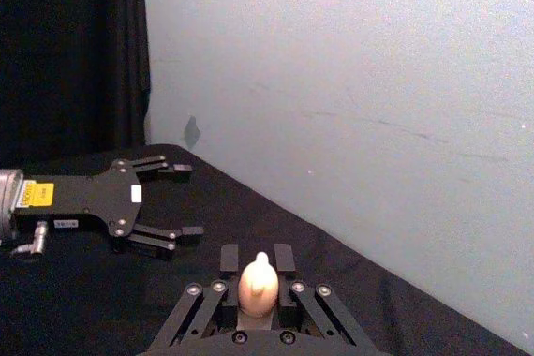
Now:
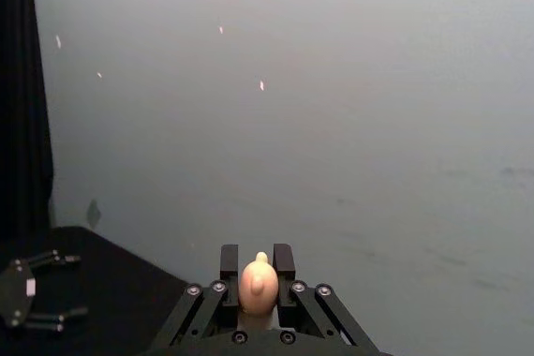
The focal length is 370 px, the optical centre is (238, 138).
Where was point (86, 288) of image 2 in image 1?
[186, 207]
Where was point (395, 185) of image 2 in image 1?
out of view
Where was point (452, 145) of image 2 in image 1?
out of view
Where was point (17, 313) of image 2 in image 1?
[121, 221]
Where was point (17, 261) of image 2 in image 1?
[120, 162]
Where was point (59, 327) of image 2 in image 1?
[170, 246]
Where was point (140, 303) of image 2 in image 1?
[246, 231]
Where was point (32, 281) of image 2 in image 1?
[137, 187]
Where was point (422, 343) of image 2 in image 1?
out of view
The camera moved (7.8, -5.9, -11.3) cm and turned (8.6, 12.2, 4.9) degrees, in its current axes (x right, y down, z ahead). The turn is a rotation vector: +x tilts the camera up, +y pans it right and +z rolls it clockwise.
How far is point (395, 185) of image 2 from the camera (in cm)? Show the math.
In image 1: out of view, so can't triangulate
Depth ≈ 42.1 cm
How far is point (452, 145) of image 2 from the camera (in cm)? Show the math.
In image 1: out of view, so can't triangulate
Depth ≈ 38.1 cm
